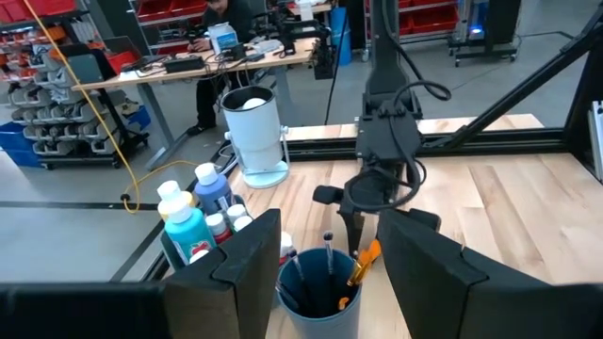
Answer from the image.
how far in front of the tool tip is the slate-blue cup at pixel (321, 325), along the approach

11.7 centimetres in the pointing direction.

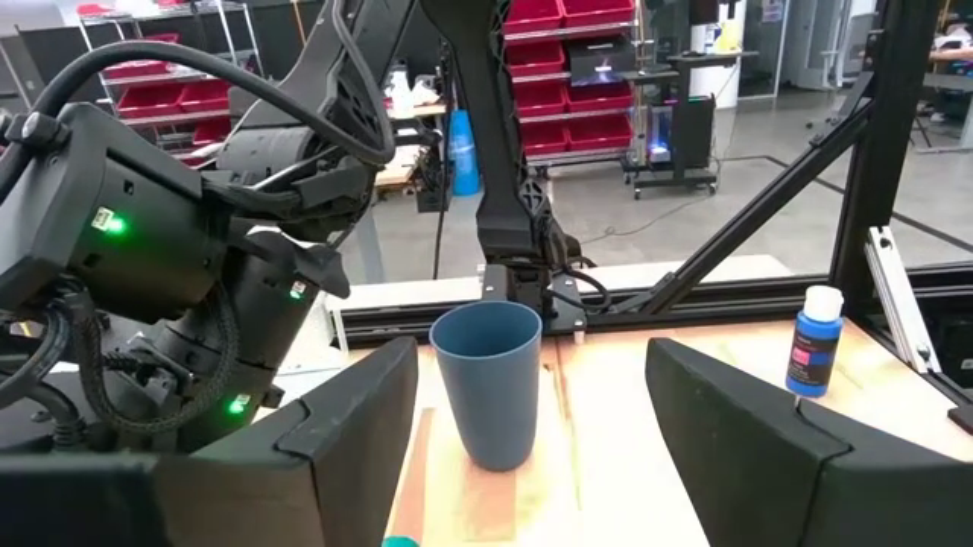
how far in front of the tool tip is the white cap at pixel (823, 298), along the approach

29.0 centimetres in the pointing direction.

